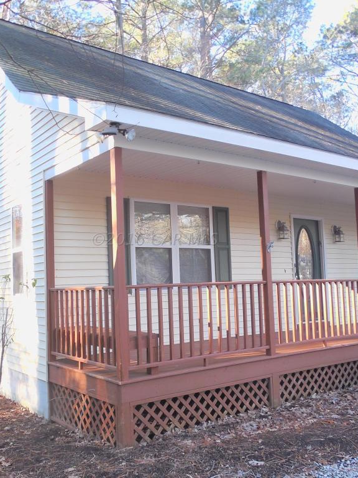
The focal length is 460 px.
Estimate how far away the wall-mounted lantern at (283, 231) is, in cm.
850.4
